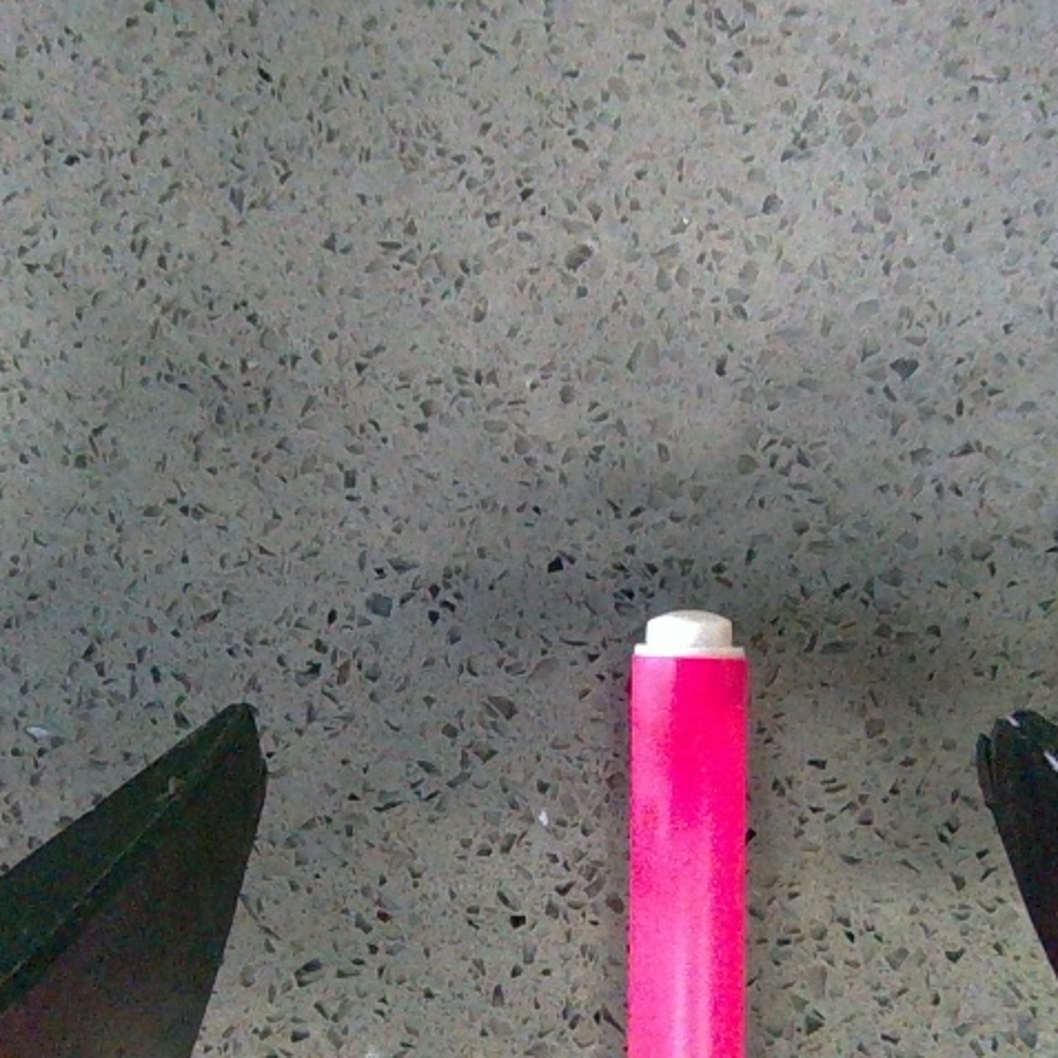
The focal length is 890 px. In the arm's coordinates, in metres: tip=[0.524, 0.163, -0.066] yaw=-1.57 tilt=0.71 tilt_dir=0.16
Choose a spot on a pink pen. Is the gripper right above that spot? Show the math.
Pink pen: pixel (686, 859)
Going straight down, the gripper lands at: (613, 727)
Error right in the image ≈ 0.010 m
Error up in the image ≈ -0.016 m
Image right, in the arm's axes = (cos(yaw), sin(yaw)) = (cos(-1.57), sin(-1.57)) = (0.001, -1.000)
Image up, in the arm's axes = (-sin(yaw), cos(yaw)) = (1.000, 0.001)
Move = error right · image right + error up · image up = 0.010 · (0.001, -1.000) + (-0.016) · (1.000, 0.001) = (-0.016, -0.010) m
Goal = tip + move = (0.524, 0.163) + (-0.016, -0.010) = (0.508, 0.153) m
Length of the move = √((-0.016)² + (-0.010)²) = 0.019 m
Lined up (within 0.02 m)? 0.019 < 0.02, so yes
